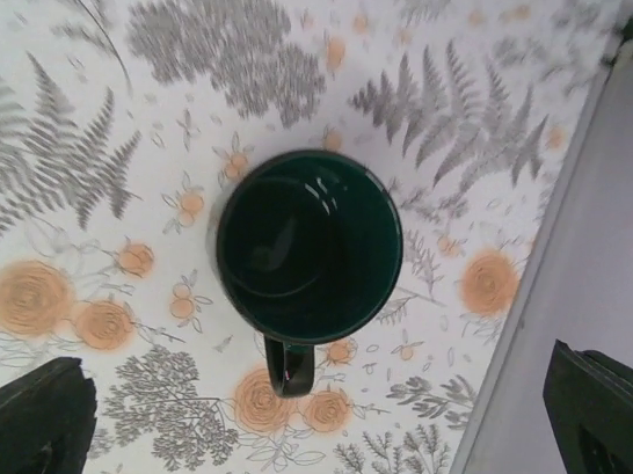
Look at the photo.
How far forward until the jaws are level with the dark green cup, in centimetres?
19.8
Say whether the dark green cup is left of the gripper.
Yep.
